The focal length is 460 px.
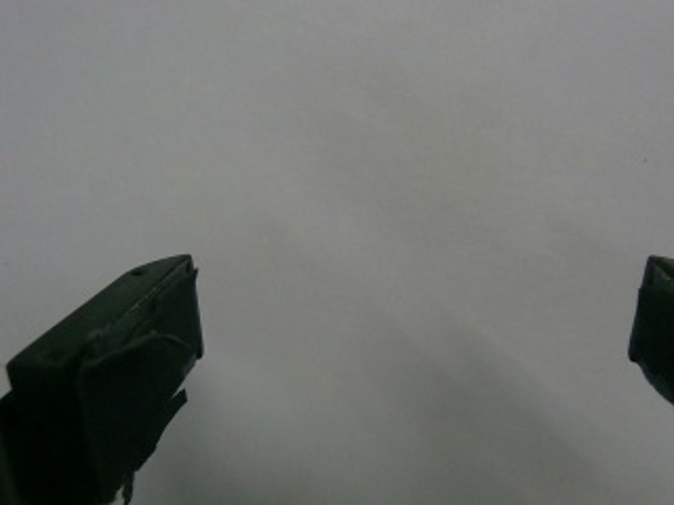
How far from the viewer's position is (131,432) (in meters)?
0.07

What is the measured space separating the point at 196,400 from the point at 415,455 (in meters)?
0.07

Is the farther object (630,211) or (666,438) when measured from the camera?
(630,211)

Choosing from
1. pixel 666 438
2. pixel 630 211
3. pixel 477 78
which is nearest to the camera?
pixel 666 438

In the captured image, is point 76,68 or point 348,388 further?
point 76,68

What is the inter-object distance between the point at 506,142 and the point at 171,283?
0.13 meters

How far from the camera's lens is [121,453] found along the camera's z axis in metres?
0.07

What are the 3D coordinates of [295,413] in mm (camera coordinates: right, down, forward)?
(-12, 48, 137)

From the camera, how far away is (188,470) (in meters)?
0.13

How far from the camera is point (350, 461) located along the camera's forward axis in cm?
13.1

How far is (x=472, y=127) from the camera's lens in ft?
0.55

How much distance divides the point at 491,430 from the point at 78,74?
0.20m

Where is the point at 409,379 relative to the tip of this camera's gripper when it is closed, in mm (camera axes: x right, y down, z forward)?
(5, 32, 27)

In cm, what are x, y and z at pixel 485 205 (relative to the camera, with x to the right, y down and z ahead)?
(5.2, -1.7, 15.7)

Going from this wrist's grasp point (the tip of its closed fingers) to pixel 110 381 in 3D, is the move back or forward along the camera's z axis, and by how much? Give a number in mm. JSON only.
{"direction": "back", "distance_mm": 48}

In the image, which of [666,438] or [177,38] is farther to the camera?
[177,38]

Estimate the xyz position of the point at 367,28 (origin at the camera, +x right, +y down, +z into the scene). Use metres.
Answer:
(0.013, -0.094, 0.190)

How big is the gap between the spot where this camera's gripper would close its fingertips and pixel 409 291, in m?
0.04

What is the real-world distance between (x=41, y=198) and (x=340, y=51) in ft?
0.41

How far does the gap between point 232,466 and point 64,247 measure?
0.306ft

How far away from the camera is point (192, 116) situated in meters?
0.18

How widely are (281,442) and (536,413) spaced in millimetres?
75

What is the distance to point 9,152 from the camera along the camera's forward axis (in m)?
0.18

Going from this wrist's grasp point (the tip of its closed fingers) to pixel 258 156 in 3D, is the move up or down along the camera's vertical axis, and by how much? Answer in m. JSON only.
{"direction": "up", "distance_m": 0.042}

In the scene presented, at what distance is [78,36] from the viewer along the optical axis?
0.20 meters

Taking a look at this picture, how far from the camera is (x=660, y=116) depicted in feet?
0.54

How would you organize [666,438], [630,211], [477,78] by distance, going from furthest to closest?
[477,78] > [630,211] > [666,438]
